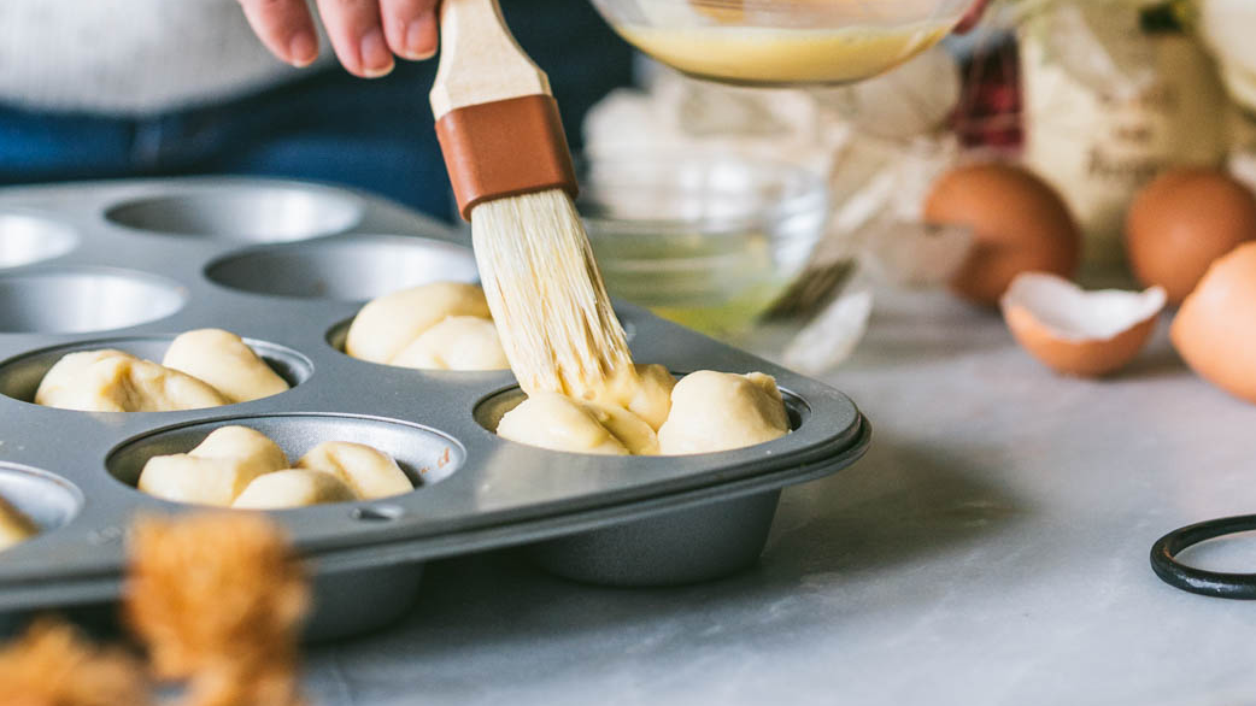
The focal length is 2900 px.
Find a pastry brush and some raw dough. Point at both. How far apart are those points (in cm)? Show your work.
Pastry brush: at (512, 164), depth ≈ 72.7 cm
Raw dough: at (669, 407), depth ≈ 70.5 cm
Offset in the image plane ≈ 7.0 cm
Depth offset = 72.7 - 70.5 = 2.2 cm
Total distance = sqrt(offset in the image plane^2 + depth offset^2) = sqrt(7.0^2 + 2.2^2) = 7.3 cm
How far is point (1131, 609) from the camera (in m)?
0.69
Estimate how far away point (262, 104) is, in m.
1.11
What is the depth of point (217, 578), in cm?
47.9
